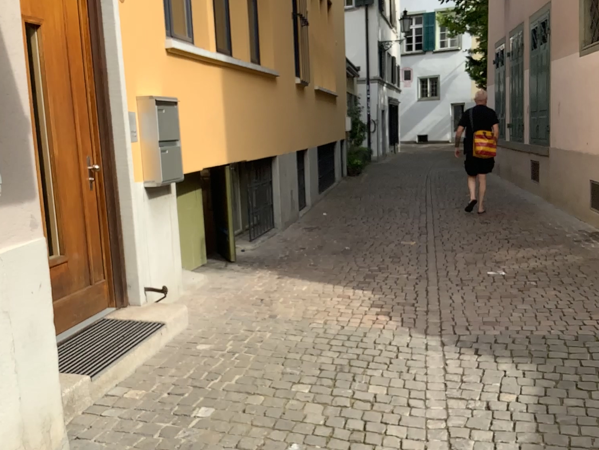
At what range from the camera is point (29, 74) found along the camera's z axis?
3.70 m

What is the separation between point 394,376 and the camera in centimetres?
376

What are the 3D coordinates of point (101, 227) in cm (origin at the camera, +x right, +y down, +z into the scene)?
(-137, 2, 439)

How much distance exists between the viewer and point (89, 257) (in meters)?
4.28

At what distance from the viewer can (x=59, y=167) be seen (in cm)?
399

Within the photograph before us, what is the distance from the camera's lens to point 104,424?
10.1 ft

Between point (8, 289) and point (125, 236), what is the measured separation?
6.91 feet

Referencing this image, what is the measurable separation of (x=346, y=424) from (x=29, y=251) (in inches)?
67.3

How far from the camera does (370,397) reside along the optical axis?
349 centimetres

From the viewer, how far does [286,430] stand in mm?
3109

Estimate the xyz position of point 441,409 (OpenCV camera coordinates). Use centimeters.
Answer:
(74, 96, 333)

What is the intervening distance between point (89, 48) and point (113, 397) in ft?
7.62

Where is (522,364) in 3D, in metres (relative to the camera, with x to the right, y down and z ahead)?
(1.33, 0.84, 3.85)

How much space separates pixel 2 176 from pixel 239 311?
2671 millimetres

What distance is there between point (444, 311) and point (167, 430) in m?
2.60

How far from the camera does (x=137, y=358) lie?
3.82 m

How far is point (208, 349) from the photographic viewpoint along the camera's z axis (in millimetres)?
4112
